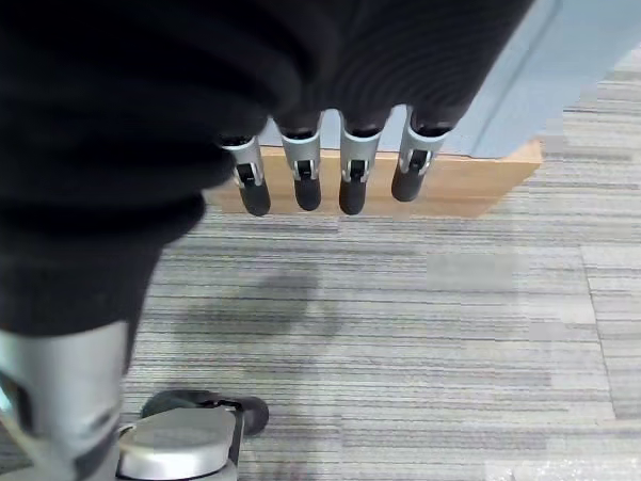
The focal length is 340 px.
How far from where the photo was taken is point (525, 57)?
0.295m

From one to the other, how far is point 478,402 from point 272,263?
411mm

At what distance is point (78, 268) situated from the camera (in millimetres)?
86

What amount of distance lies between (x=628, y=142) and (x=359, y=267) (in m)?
0.646

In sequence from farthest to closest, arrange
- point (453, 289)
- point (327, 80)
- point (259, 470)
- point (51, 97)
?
point (453, 289), point (259, 470), point (327, 80), point (51, 97)

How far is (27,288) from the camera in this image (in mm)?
84

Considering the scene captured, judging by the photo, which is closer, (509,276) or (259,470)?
(259,470)

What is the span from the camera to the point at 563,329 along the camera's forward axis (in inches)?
23.29

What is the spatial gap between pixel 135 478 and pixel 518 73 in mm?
465

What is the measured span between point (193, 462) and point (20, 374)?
22.1cm

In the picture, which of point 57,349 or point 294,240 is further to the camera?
point 294,240

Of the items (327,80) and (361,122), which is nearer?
(327,80)

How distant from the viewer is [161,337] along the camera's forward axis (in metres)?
0.548

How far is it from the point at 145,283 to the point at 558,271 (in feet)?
2.351

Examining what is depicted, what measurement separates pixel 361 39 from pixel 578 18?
28.8 centimetres

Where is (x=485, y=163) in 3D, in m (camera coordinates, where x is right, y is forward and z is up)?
(0.223, 0.470, 0.104)

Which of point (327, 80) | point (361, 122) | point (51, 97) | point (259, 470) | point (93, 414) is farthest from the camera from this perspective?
point (259, 470)

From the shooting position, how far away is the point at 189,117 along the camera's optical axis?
55 millimetres

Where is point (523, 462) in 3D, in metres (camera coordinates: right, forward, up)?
(0.313, 0.518, -0.344)

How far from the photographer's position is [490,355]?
22.46 inches

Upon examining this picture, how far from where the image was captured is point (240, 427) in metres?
0.382

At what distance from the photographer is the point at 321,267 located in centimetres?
60.7

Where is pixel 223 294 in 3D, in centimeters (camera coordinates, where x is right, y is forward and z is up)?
(-17.1, 57.9, -9.6)
